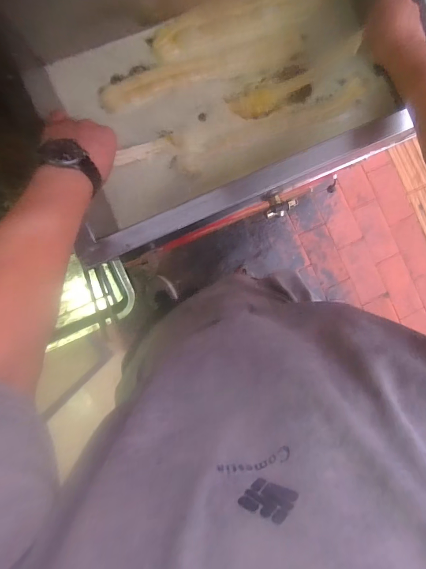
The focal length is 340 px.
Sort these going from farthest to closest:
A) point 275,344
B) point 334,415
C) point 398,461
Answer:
point 275,344
point 334,415
point 398,461

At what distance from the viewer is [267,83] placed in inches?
23.01

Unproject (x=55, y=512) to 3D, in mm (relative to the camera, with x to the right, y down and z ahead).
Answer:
(-93, 136, 254)

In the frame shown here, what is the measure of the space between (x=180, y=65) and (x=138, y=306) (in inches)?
43.44

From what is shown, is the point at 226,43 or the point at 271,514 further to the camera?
the point at 226,43

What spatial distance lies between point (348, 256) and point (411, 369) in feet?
5.034

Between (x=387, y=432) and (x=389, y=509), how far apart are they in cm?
3.9

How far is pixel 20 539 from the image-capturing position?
0.241 meters

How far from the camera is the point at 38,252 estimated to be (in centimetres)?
37.1

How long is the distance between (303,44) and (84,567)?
734 mm

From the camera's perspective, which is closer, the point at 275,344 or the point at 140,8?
the point at 275,344

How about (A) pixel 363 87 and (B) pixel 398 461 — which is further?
(A) pixel 363 87

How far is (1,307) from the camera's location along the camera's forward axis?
1.108 ft

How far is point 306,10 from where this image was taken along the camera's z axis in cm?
55.9

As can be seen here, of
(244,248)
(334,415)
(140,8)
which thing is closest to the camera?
(334,415)

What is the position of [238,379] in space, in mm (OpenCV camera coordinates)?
(27, 83, 332)

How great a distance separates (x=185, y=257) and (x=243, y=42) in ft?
3.171

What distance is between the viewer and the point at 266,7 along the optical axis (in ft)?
1.828

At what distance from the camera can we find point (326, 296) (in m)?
1.710

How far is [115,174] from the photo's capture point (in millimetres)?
600

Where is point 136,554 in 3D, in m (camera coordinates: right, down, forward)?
(-0.038, 0.143, 0.221)

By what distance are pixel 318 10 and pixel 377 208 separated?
1259 mm

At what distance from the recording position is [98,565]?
222 mm
